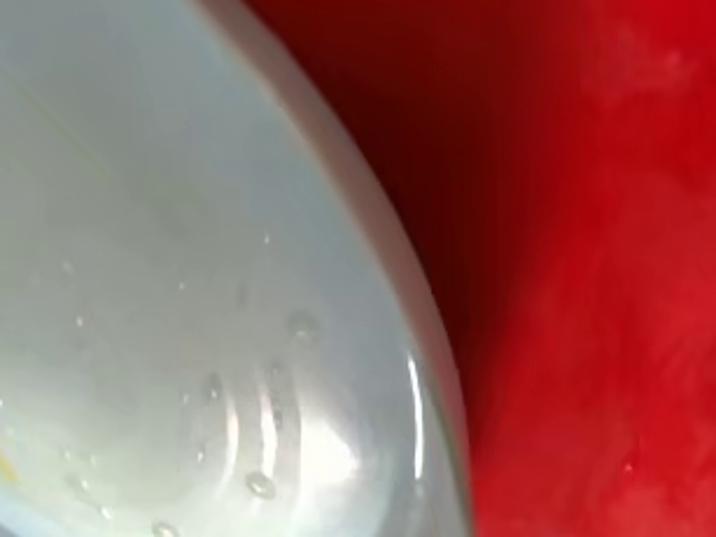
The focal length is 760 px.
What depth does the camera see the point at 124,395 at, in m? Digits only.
0.145

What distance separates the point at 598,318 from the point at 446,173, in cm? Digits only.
2.7

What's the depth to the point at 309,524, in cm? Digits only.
13.6

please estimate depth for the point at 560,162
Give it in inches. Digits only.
3.4

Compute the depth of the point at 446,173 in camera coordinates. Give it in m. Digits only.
0.095

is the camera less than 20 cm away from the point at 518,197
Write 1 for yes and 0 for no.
1

